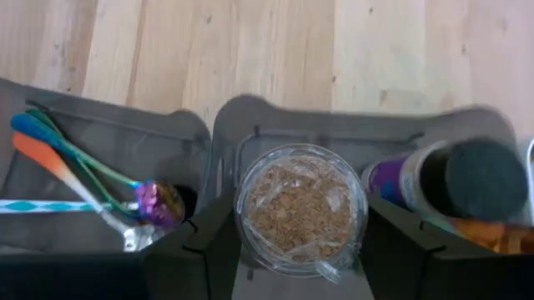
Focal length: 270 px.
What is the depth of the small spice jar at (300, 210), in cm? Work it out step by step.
True span: about 4.1 cm
Endpoints: (285, 274), (317, 146)
Apparent span = sqrt((317 - 285)^2 + (274 - 146)^2) = 132 px
Depth = focal length * true span / apparent span = 270 * 4.1 / 132 = 8.4 cm
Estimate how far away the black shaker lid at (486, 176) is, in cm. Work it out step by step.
True span: about 4.1 cm
Endpoints: (486, 139), (486, 219)
Apparent span = 219 - 139 = 80 px
Depth = focal length * true span / apparent span = 270 * 4.1 / 80 = 13.8 cm
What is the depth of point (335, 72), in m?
0.263
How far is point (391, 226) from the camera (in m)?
0.072
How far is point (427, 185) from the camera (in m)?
0.149
